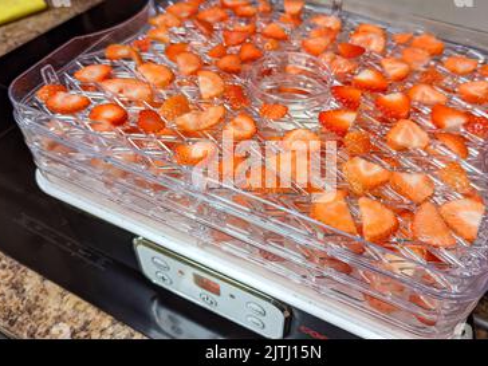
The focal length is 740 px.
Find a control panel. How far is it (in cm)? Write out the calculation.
Pixel: (212, 290)
Edges: (134, 247), (286, 326)
Span in pixels = √((286 − 134)² + (326 − 247)²) = 171 px
True span ≈ 10.5 cm
Depth = focal length × true span / span in pixels = 740 × 10.5 / 171 = 45.4 cm
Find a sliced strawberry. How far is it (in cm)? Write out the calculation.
Pixel: (129, 89)
Edges: (101, 82), (152, 94)
Span in pixels = √((152 − 101)² + (94 − 82)²) = 52 px
True span ≈ 3.5 cm
Depth = focal length × true span / span in pixels = 740 × 3.5 / 52 = 49.8 cm
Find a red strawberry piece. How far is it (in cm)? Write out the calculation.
Pixel: (406, 136)
Edges: (386, 136), (428, 137)
Span in pixels = √((428 − 386)² + (137 − 136)²) = 42 px
True span ≈ 2.6 cm
Depth = focal length × true span / span in pixels = 740 × 2.6 / 42 = 45.8 cm
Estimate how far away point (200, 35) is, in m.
0.56
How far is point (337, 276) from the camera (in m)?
0.42
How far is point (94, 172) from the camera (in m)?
0.46
